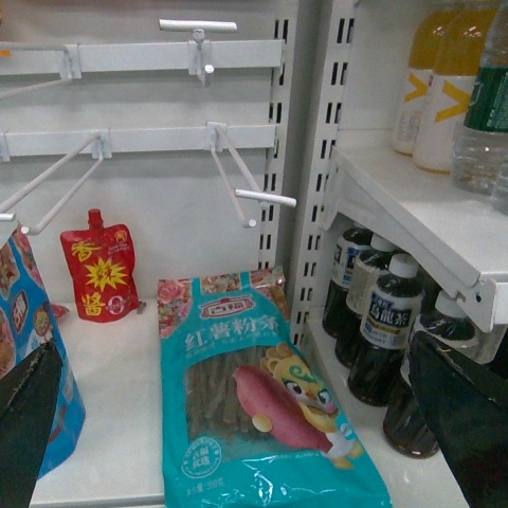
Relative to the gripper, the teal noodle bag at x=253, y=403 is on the right.
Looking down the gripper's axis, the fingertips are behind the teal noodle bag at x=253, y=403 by 9.2 inches.
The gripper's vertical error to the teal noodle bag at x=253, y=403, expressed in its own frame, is 11.1 inches down.
